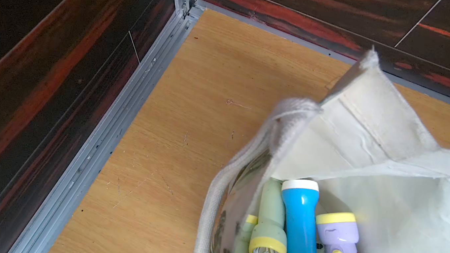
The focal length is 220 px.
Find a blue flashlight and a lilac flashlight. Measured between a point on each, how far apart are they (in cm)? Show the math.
Blue flashlight: at (299, 191), depth ≈ 23.3 cm
Lilac flashlight: at (337, 227), depth ≈ 23.4 cm
Difference across the image ≈ 5.3 cm
Depth difference = 23.4 - 23.3 = 0.1 cm
Straight-line distance = √(difference across the image² + depth difference²) = √(5.3² + 0.1²) = 5.3 cm
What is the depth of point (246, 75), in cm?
45.1
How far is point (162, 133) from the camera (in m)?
0.389
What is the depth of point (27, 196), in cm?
34.5
